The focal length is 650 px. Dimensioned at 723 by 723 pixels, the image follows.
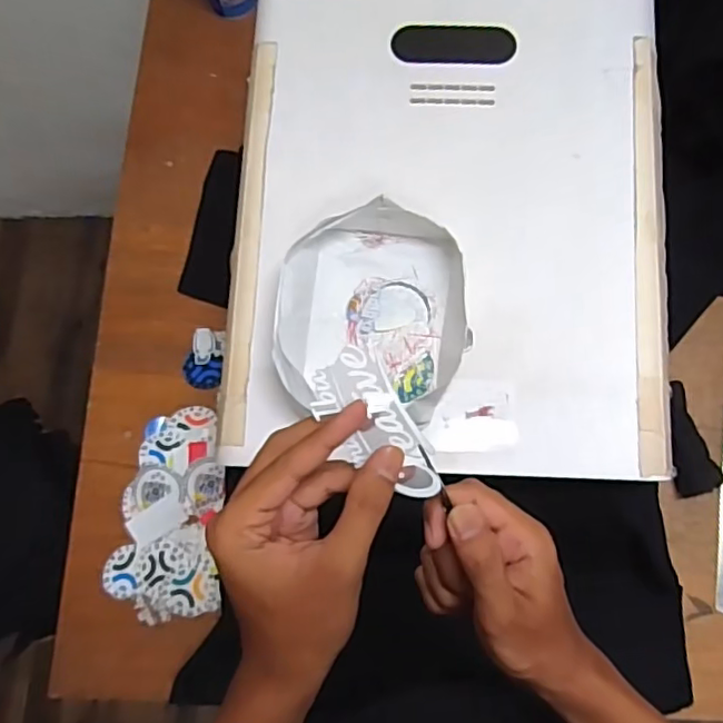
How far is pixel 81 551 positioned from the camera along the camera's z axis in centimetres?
72.9

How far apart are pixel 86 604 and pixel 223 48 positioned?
71.7 cm

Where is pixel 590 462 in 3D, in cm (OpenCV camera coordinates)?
(19.8, 8.7, 54.1)

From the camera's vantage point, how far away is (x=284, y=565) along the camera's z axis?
314mm

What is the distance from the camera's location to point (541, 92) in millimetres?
625

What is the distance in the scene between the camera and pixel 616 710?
343 millimetres

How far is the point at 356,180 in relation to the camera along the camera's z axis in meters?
0.626

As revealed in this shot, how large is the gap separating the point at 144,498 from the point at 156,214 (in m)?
0.338

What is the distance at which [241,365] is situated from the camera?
59.7 cm

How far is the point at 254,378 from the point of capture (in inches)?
23.33

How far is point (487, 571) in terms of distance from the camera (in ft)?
1.065

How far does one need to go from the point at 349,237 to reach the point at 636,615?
46.6 centimetres

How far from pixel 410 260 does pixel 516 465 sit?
0.680 ft

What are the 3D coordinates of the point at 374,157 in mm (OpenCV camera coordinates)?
(14, -195, 629)

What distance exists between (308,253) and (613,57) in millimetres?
355

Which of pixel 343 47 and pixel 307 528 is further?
pixel 343 47

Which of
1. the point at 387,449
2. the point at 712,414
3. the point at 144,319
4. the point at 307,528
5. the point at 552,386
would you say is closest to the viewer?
the point at 387,449

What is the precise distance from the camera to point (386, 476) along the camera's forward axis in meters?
0.322

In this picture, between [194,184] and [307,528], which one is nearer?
[307,528]

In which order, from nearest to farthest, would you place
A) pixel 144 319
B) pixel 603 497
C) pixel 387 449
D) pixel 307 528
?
pixel 387 449 < pixel 307 528 < pixel 603 497 < pixel 144 319

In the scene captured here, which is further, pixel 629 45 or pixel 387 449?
pixel 629 45

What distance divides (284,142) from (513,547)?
458 mm

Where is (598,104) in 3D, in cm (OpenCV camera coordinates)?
(23.0, -24.8, 61.4)
